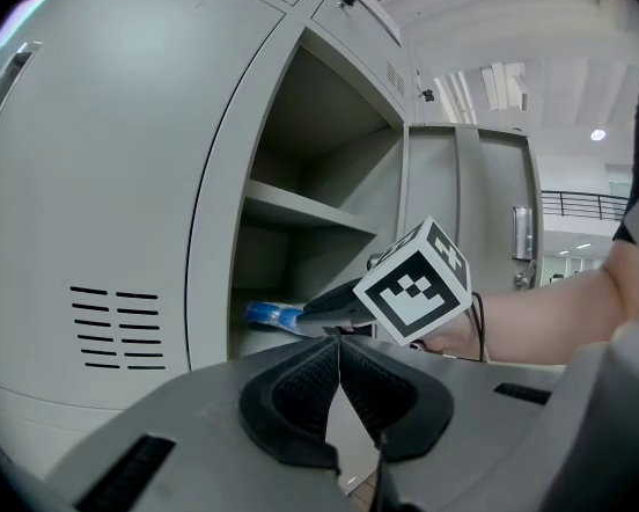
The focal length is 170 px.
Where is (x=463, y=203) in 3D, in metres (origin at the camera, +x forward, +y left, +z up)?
(0.225, -0.234, 0.086)

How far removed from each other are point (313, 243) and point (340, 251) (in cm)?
11.5

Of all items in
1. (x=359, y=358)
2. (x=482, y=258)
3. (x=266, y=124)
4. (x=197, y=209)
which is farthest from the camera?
(x=266, y=124)

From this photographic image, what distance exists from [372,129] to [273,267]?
49.2cm

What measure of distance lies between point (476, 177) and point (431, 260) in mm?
257

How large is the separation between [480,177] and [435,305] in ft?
0.897

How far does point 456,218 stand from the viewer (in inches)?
9.17

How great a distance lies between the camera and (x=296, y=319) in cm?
22.2

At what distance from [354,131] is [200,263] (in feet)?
1.356

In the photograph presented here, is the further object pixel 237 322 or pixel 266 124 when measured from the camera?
pixel 266 124

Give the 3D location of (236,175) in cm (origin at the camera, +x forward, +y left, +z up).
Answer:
(11.8, 6.2, 5.9)

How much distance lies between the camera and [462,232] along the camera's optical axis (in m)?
0.226

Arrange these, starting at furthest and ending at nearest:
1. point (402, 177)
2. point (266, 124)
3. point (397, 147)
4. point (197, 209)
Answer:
1. point (266, 124)
2. point (397, 147)
3. point (402, 177)
4. point (197, 209)

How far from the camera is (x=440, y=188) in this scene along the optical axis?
24.8 cm

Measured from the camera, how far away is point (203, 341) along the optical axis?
0.376 ft

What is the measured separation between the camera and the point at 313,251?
490 mm

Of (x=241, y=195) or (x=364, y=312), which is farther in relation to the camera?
(x=364, y=312)

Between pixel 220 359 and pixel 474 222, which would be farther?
pixel 474 222

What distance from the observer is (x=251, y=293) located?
0.490m

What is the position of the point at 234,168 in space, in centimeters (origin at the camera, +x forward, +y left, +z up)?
(11.6, 6.4, 6.4)

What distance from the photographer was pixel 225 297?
0.406 ft

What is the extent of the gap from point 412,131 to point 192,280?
40.8 cm

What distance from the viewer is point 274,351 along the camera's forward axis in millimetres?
83
